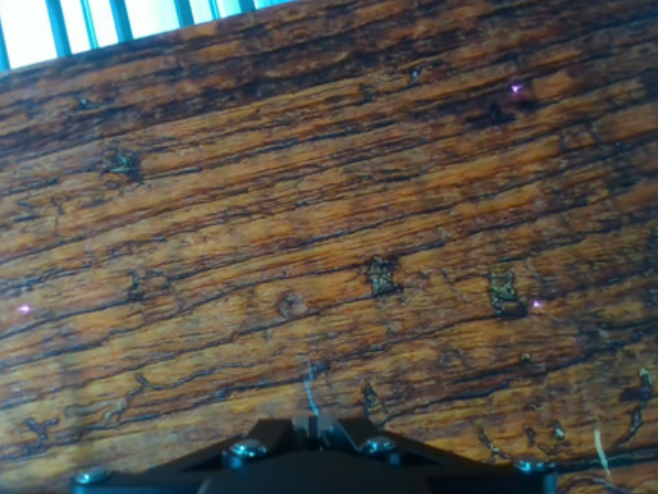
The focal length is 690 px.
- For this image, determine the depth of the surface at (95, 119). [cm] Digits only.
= 43.4
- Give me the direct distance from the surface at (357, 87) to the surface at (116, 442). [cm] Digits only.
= 26.8
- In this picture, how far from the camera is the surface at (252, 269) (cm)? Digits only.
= 43.2
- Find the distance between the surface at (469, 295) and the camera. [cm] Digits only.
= 43.1
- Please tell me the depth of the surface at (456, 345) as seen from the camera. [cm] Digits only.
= 43.0
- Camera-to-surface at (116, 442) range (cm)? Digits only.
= 42.9
